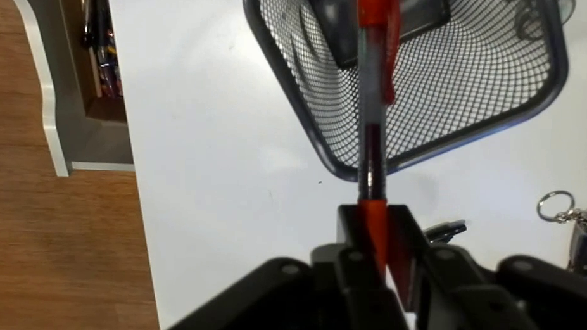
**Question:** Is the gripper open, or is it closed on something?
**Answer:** Closed on a red pen

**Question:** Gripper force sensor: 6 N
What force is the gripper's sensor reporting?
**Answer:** The gripper's force sensor reads 6 N.

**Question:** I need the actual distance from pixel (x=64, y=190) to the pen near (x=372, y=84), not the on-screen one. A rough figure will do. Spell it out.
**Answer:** one thousand two hundred seventy-four millimetres

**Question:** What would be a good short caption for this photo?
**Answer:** Robot gripper above a white desk

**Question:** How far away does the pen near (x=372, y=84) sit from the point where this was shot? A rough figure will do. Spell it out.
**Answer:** one hundred sixty-five millimetres

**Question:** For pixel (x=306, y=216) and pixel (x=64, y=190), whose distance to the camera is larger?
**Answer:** pixel (x=64, y=190)

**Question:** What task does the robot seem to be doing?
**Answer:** It seems to be moving a pen to or from a black mesh basket.

